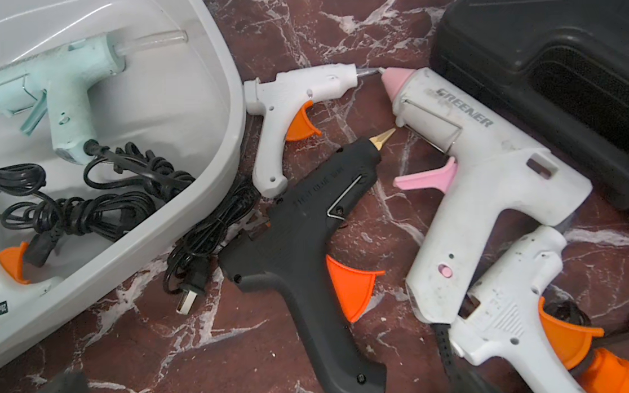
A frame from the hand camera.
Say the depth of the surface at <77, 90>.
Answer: About 319 mm
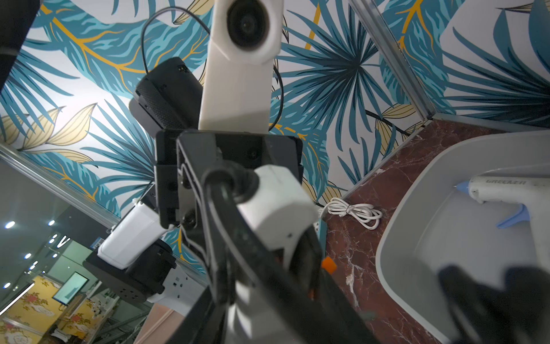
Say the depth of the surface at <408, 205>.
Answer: About 386 mm
